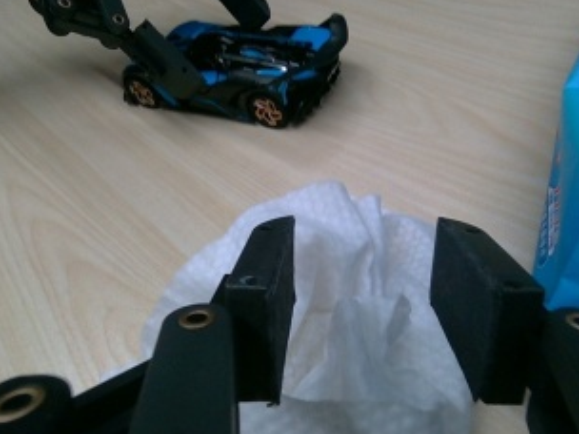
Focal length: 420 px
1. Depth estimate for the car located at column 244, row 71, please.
0.224 m
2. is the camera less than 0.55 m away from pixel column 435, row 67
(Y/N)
Y
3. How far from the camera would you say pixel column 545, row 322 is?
0.065 m
